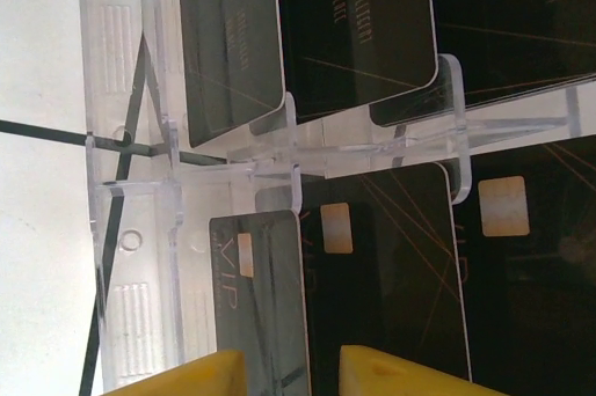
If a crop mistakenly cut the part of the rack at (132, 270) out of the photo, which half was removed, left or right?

Left.

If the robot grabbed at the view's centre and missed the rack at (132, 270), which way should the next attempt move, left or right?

Left.

